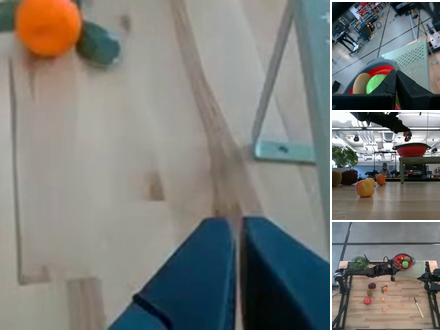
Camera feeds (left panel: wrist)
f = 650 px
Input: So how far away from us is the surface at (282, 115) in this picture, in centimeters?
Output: 43.7
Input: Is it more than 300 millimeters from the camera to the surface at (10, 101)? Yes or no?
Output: Yes.
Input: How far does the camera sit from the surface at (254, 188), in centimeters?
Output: 40.1
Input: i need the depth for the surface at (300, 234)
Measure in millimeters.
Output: 384
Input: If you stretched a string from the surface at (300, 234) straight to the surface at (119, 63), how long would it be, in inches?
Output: 6.7
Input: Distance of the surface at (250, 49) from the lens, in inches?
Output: 18.6
